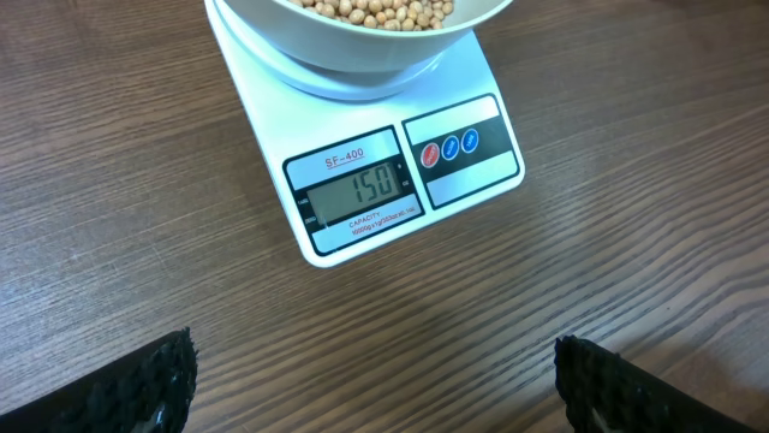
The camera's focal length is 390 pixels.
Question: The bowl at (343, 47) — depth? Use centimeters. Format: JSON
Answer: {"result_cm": 15.3}

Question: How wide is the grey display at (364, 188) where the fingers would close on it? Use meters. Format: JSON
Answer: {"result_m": 0.019}

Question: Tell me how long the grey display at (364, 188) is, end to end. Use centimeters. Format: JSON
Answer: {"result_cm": 5.0}

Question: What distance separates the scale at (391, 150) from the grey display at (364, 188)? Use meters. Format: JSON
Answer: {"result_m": 0.027}

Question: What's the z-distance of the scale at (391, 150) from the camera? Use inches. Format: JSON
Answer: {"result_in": 8.8}

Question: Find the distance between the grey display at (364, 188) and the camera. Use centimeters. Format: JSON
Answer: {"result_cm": 21.9}

